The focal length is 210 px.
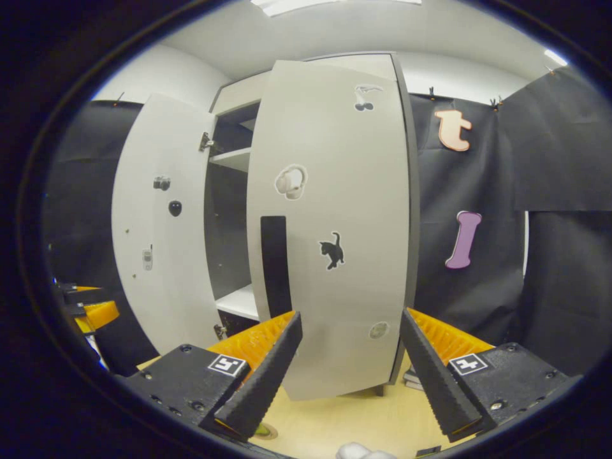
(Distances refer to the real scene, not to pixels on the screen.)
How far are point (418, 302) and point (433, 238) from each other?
0.344m

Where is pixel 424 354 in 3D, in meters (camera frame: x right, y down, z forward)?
(0.059, 0.076, 0.075)

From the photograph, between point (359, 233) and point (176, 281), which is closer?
point (359, 233)

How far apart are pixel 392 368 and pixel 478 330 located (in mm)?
782

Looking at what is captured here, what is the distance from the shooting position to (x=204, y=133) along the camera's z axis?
44.3cm

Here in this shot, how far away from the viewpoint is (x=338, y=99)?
28.9cm

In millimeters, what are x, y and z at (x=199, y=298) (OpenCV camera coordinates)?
(-288, 196, 454)

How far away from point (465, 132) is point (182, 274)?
1.228m

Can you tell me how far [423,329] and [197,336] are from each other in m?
0.542

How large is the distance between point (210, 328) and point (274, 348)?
50.5 centimetres

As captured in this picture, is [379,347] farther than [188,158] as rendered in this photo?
No

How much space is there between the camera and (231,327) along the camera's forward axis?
21.34 inches

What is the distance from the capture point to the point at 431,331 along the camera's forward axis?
9.2cm

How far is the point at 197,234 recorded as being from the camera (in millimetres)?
470

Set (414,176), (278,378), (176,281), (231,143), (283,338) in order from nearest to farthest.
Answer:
1. (278,378)
2. (283,338)
3. (414,176)
4. (176,281)
5. (231,143)

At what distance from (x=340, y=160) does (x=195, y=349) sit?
0.315 meters

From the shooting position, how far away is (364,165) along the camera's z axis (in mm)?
299

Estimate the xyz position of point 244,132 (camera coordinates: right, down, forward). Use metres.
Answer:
(-0.231, -0.378, 0.615)

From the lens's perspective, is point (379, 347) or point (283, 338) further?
point (379, 347)

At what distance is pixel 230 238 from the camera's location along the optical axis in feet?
1.964

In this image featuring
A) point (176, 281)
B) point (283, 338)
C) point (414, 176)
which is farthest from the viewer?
point (176, 281)

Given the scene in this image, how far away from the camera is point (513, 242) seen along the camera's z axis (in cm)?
56.7

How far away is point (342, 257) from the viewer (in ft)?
1.014
